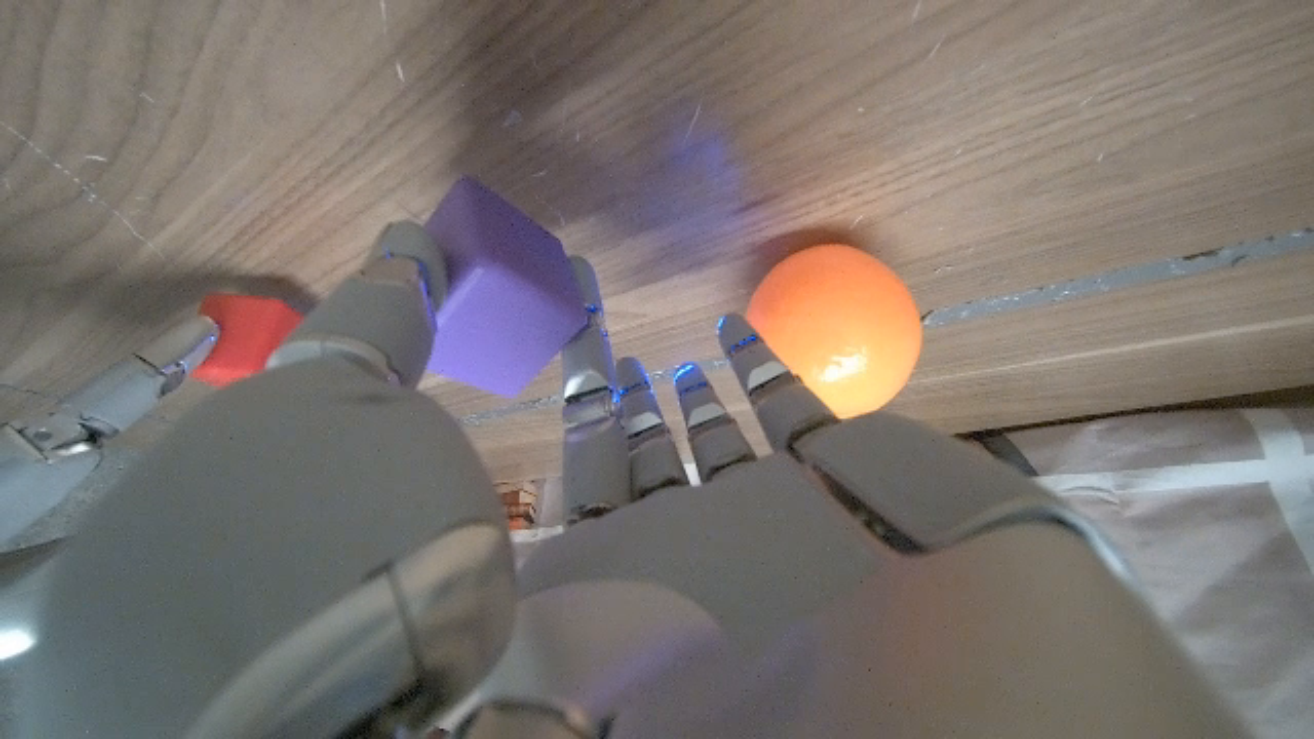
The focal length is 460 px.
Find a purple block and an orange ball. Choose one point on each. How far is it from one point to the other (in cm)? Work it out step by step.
Purple block: pixel (514, 317), depth: about 13.6 cm
Orange ball: pixel (832, 317), depth: about 17.3 cm
Gap across the image: about 10.9 cm
Depth gap = 17.3 - 13.6 = 3.7 cm
Straight-line distance = sqrt(gap across the image^2 + depth gap^2) = sqrt(10.9^2 + 3.7^2) = 11.5 cm
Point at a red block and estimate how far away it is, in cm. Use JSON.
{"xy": [257, 321], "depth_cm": 23.4}
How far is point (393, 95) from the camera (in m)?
0.152
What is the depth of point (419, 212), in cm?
20.1
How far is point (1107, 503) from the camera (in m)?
0.370
